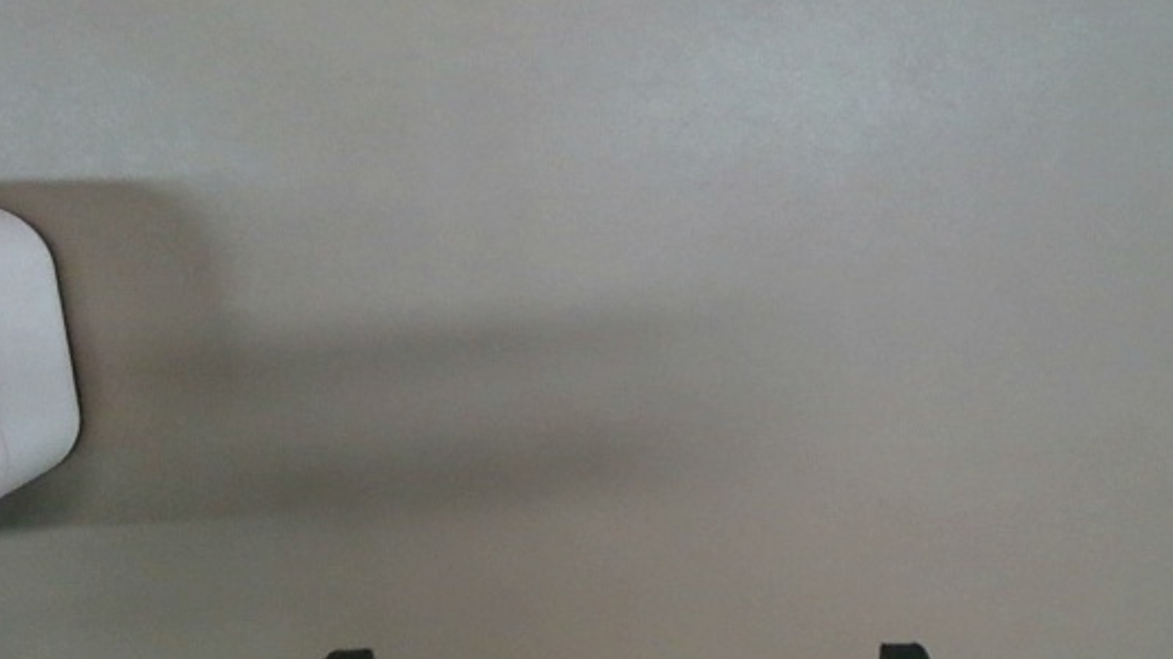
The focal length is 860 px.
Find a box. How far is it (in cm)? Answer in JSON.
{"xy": [20, 349], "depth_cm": 54.2}
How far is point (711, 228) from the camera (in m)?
0.610
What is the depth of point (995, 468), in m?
0.649
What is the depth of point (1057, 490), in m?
0.653
